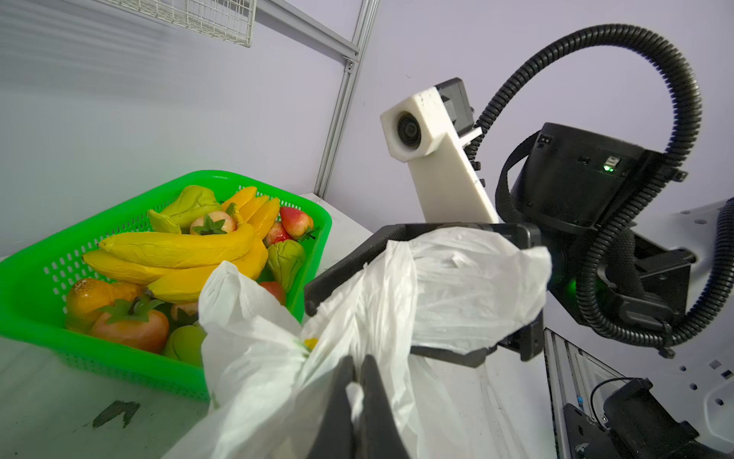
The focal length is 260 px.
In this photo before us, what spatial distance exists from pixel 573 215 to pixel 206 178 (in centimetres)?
52.6

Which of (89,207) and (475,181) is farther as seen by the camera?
(89,207)

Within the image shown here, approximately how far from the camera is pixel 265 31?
19.38 inches

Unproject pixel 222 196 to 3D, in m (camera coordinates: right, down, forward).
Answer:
(-0.272, -0.054, 0.508)

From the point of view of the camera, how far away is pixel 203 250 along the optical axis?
0.31m

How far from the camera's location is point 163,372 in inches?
8.06

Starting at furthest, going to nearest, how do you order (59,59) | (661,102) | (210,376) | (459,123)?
(661,102) → (59,59) → (459,123) → (210,376)

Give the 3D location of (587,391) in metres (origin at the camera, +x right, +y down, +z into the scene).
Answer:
(0.437, 0.297, 0.496)

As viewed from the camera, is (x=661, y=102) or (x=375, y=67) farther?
(x=375, y=67)

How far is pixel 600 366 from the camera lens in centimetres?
57.9

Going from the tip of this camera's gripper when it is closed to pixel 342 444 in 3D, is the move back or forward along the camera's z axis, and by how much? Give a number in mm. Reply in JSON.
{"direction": "back", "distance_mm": 35}

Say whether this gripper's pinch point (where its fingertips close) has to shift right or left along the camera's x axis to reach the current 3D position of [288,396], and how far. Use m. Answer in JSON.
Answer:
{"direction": "left", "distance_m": 0.023}

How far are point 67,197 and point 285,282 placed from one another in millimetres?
328

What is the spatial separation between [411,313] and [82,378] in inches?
13.99

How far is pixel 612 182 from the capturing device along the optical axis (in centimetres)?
14.3

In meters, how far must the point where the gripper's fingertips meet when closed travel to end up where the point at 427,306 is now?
0.04

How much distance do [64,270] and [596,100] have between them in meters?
0.84

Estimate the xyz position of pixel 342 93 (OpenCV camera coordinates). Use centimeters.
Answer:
(-5.1, -35.6, 74.3)

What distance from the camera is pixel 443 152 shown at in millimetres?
142

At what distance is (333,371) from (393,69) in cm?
73.7

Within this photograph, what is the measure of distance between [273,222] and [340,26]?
0.49 metres

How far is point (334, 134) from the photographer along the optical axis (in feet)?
2.60

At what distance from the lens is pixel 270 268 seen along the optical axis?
0.43 m

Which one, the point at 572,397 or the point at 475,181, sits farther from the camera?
the point at 572,397

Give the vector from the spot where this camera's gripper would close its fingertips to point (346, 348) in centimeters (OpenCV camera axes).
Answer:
(-0.5, -0.9, 0.1)

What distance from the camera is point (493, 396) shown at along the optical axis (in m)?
0.41

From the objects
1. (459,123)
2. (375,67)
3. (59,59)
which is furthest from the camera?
(375,67)
